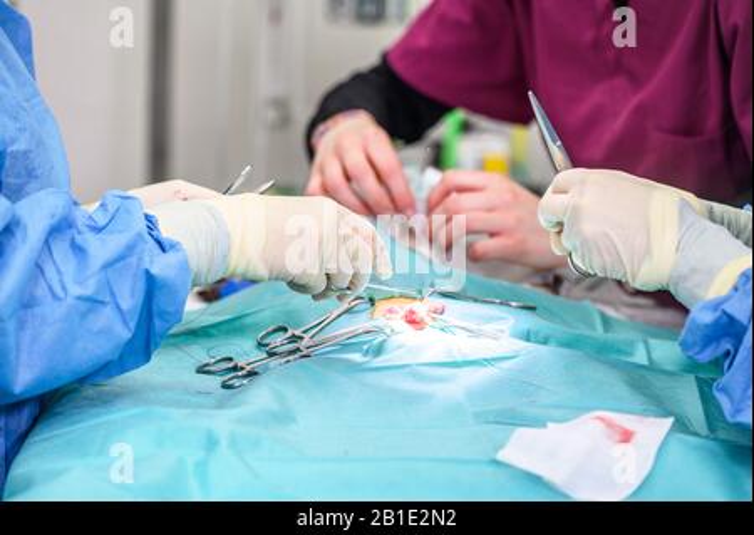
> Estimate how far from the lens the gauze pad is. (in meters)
Roughly 1.09 m.
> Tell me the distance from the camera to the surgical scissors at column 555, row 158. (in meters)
1.25 m, roughly.
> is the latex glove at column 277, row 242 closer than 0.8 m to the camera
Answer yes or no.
no
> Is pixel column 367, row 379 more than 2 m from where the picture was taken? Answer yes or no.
no
